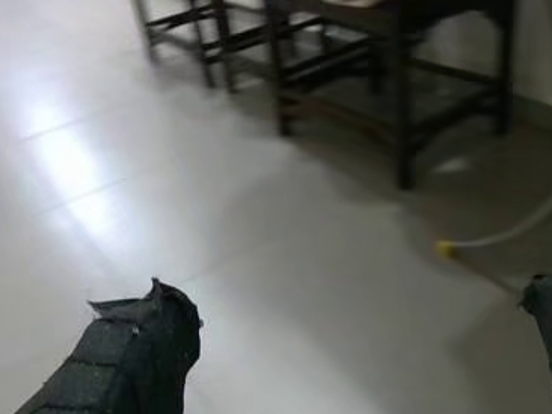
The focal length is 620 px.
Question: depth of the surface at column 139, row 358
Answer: 7.9 centimetres

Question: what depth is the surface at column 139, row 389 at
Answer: 7.8 centimetres

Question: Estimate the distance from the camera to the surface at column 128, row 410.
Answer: 7.4 centimetres

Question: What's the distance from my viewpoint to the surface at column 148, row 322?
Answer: 8.8 centimetres

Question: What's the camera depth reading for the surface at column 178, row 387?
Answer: 9.6 centimetres

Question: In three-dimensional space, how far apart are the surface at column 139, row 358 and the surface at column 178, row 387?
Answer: 1.9 centimetres

